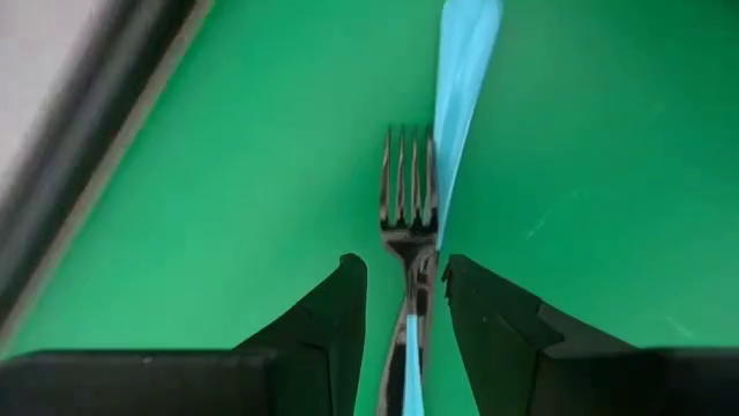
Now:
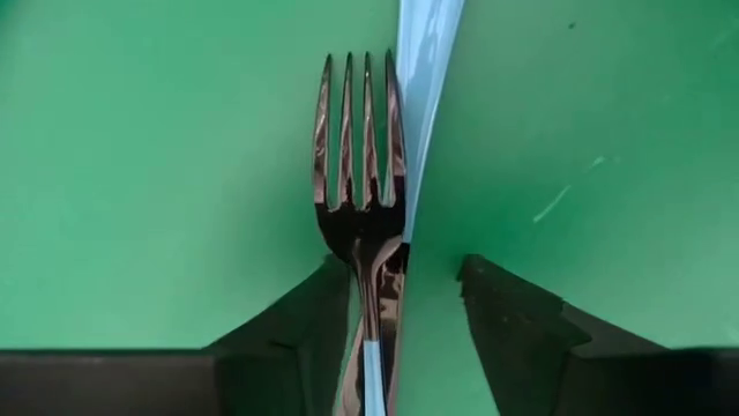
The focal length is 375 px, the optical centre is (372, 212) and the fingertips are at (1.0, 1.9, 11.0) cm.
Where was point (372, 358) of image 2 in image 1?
[412, 331]
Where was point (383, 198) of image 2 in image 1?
[424, 220]
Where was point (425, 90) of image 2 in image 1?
[452, 144]
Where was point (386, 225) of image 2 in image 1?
[425, 234]
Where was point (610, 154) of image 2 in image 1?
[582, 188]
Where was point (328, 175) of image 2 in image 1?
[389, 203]
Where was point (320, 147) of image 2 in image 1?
[384, 184]
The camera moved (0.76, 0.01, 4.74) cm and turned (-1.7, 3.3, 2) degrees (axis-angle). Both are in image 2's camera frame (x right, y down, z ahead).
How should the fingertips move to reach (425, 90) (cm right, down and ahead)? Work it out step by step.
Same point in image 1: (452, 144)
Lens distortion: small
Without the rotation = (452, 144) rotated by (1.7, -3.3, -2) degrees = (427, 131)
Shift in y = 131 − 90 = 41 px
Pixels from centre = 131 − 212 = -81 px
Depth = (focal length × move down − pixels from centre × move ahead) / shift = (375 × 0.01 − (-81) × 4.74) / 41 = (3.75 − (-383.94)) / 41 = 387.69 / 41 = 9.5 cm
Right of the camera = (x − centre x) × depth / focal length = (425 − 372) × 9.5 / 375 = 1.3 cm
Down from the camera = (y − centre y) × depth / focal length = (90 − 212) × 9.5 / 375 = -3.1 cm
Offset = (right, down, depth) − fingertips = (1.3, -3.1, 9.5) − (1.0, 1.9, 11.0) = (0.3, -5.0, -1.5) cm
Between the fingers? no
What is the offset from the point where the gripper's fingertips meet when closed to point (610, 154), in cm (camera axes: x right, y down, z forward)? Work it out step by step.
Same point in image 1: (582, 188)
Lens distortion: small
Without the rotation = (582, 188) rotated by (1.7, -3.3, -2) degrees = (554, 171)
Shift in x = 554 − 610 = -56 px
Pixels from centre = 554 − 372 = 182 px
Depth = (focal length × move right − pixels from centre × move ahead) / shift = (375 × 0.76 − 182 × 4.74) / (-56) = (285 − 862.68) / (-56) = -577.68 / (-56) = 10.3 cm
Right of the camera = (x − centre x) × depth / focal length = (610 − 372) × 10.3 / 375 = 6.5 cm
Down from the camera = (y − centre y) × depth / focal length = (154 − 212) × 10.3 / 375 = -1.6 cm
Offset = (right, down, depth) − fingertips = (6.5, -1.6, 10.3) − (1.0, 1.9, 11.0) = (5.5, -3.5, -0.7) cm
Between the fingers? no
